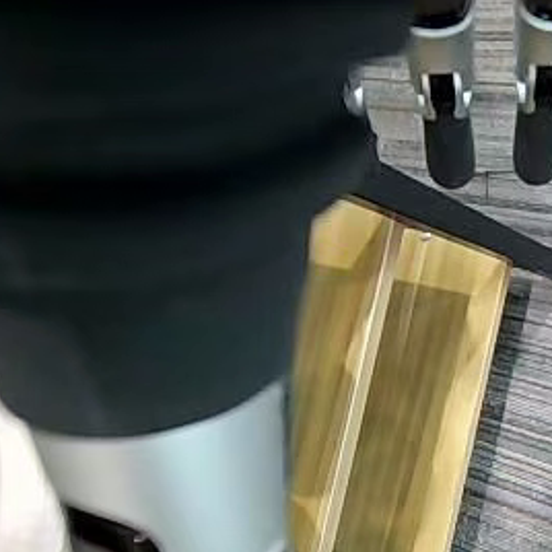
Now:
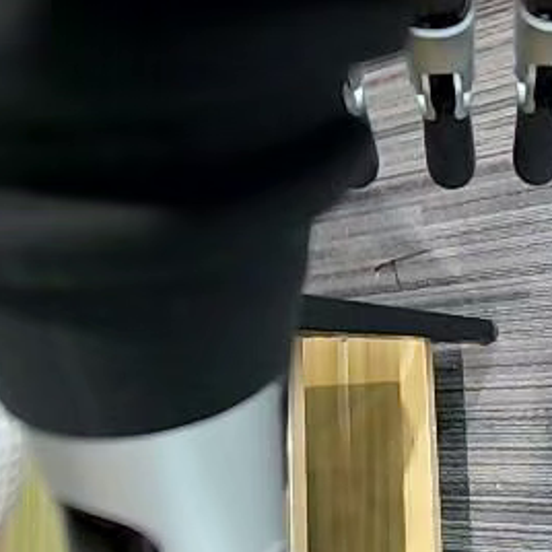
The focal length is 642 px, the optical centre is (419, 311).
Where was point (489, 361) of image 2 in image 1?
out of view
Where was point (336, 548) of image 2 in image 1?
[366, 435]
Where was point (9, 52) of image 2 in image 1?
on the gripper
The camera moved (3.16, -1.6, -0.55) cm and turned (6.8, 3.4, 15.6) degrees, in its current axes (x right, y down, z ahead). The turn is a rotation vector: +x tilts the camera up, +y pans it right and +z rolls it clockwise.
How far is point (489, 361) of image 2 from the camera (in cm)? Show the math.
Same point in image 1: out of view, so can't triangulate
Depth ≈ 62.6 cm
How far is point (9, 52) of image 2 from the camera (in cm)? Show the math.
Same point in image 1: it moves with the camera, so can't triangulate
Depth ≈ 3.8 cm
